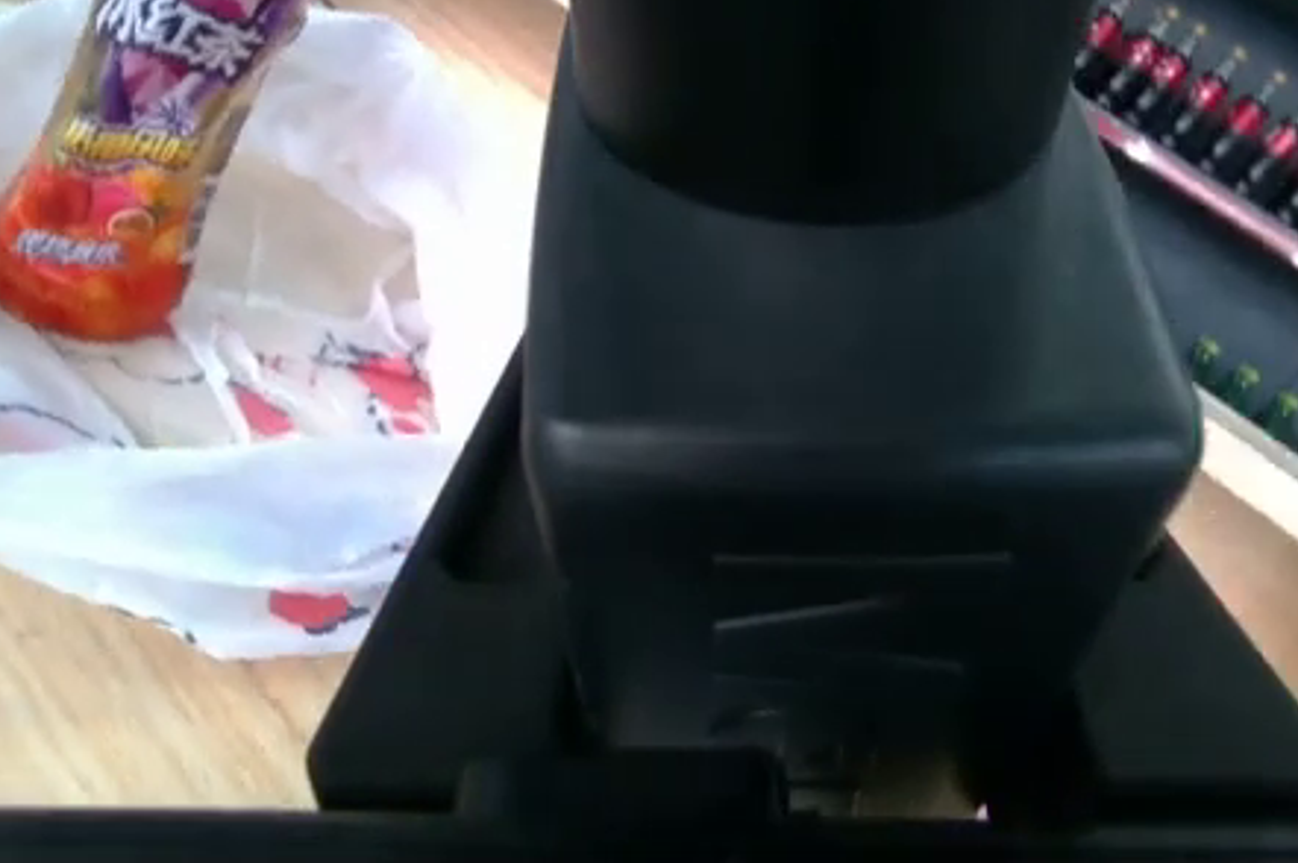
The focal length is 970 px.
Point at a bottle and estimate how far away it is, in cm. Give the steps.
Position in the image: (1231, 157)
Edge pixels: (1216, 178), (1282, 71)
Size in the image = sqrt((1282 - 1216)^2 + (178 - 71)^2) = 126 px
True size ≈ 18.7 cm
Depth = focal length * true size / size in the image = 970 * 18.7 / 126 = 144.0 cm
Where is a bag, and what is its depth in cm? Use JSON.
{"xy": [192, 471], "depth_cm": 24.7}
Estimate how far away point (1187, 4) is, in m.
1.51
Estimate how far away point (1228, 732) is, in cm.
7.0
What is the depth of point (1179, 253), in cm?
151.4
